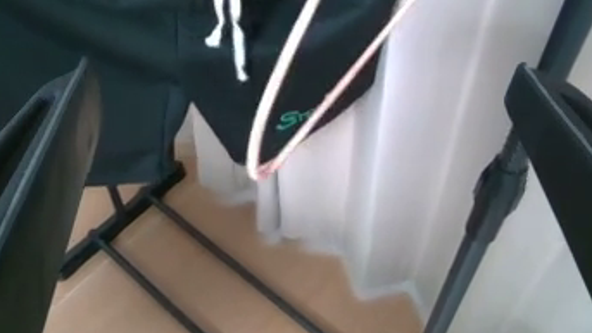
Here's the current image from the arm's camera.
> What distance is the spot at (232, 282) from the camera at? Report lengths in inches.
Maybe 53.9 in.
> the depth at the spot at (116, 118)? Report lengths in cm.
Roughly 64.9 cm from the viewpoint.
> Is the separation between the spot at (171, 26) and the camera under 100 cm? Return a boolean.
true
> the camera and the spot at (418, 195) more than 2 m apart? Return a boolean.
false
